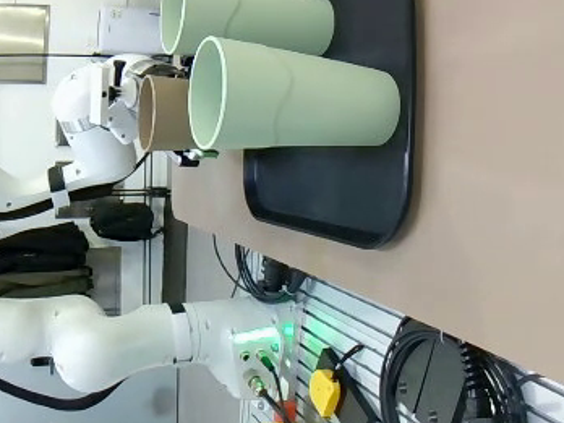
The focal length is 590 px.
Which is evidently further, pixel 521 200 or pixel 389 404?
pixel 389 404

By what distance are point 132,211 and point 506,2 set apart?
3.962m

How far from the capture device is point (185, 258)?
14.121ft

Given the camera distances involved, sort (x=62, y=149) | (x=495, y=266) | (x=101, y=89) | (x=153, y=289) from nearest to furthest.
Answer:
(x=495, y=266)
(x=101, y=89)
(x=62, y=149)
(x=153, y=289)

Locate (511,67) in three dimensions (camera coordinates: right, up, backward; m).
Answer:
(0.157, 0.100, -0.374)

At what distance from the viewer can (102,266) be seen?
14.032ft

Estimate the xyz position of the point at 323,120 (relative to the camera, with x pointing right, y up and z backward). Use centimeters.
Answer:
(3.3, 7.1, -45.8)

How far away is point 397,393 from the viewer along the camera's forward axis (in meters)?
0.691

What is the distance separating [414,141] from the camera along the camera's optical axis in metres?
0.470

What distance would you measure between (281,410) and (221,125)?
0.612 m

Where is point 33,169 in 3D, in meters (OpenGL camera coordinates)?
(-1.789, 0.341, -4.013)

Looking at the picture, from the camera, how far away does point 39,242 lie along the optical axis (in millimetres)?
3758

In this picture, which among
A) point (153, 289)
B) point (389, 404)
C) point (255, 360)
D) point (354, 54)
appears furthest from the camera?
point (153, 289)

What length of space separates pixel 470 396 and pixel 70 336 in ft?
1.962

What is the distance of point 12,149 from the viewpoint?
12.932ft

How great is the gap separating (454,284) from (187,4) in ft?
1.062

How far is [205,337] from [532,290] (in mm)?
678

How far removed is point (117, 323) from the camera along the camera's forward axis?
91.0 centimetres

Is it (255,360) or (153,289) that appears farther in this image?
(153,289)

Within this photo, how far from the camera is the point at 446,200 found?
1.438 ft

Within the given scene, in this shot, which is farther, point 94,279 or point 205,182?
point 94,279

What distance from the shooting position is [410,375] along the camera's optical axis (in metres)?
0.669

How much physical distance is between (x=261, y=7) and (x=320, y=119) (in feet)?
0.505
